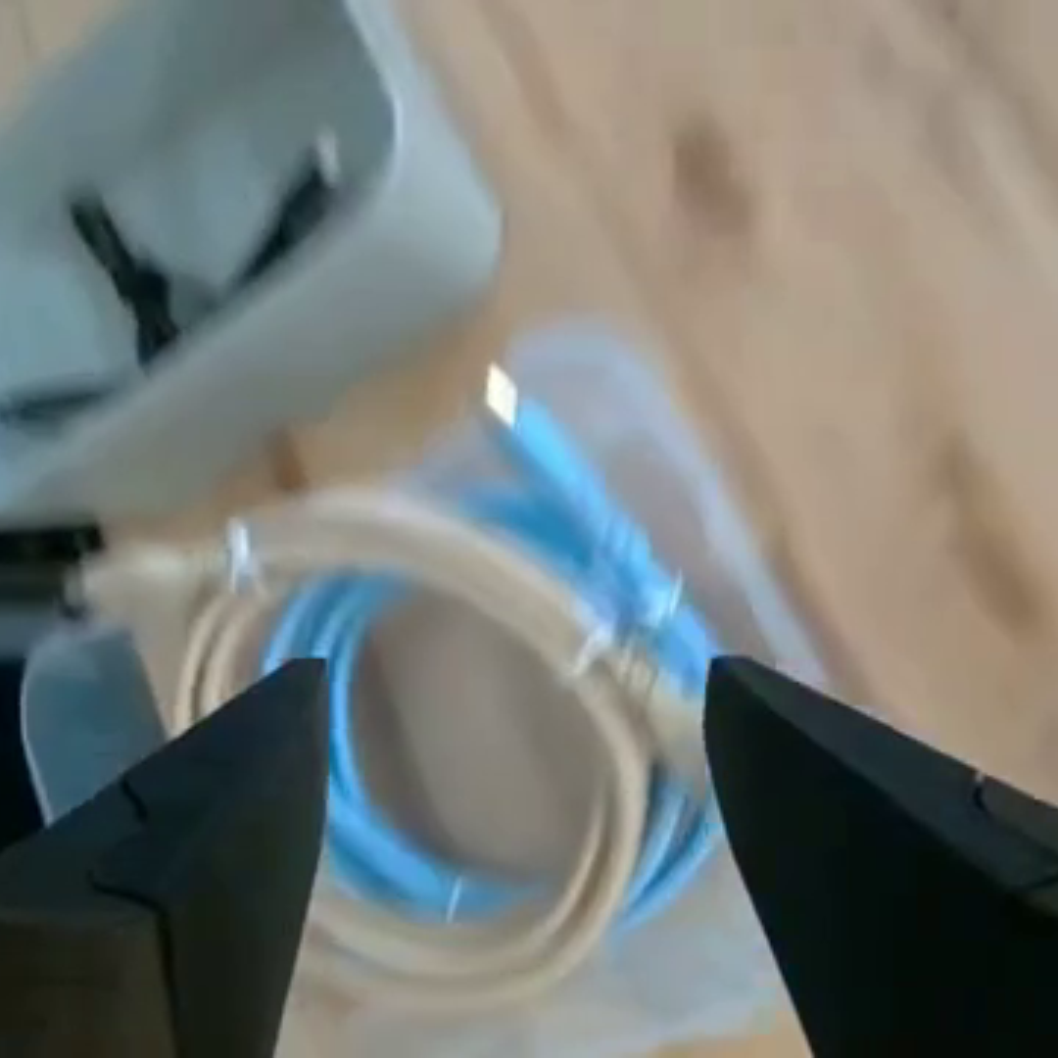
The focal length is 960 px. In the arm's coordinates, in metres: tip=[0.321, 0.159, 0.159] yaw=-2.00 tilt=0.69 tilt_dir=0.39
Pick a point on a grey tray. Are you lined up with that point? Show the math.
Grey tray: pixel (339, 177)
Where the gripper would land if lowered straight down: (807, 651)
Gap right in the image ≈ -0.141 m
Gap up in the image ≈ 0.156 m
Image right, in the arm's axes = (cos(yaw), sin(yaw)) = (cos(-2.00), sin(-2.00)) = (-0.416, -0.909)
Image up, in the arm's axes = (-sin(yaw), cos(yaw)) = (0.909, -0.416)
Move = gap right × image right + gap up × image up = -0.141 × (-0.416, -0.909) + 0.156 × (0.909, -0.416) = (0.200, 0.063) m
Target = tip + move = (0.321, 0.159) + (0.200, 0.063) = (0.521, 0.222) m
Distance to move = √(0.200² + 0.063²) = 0.210 m
Lined up (within 0.02 m)? 0.210 ≥ 0.02, so no
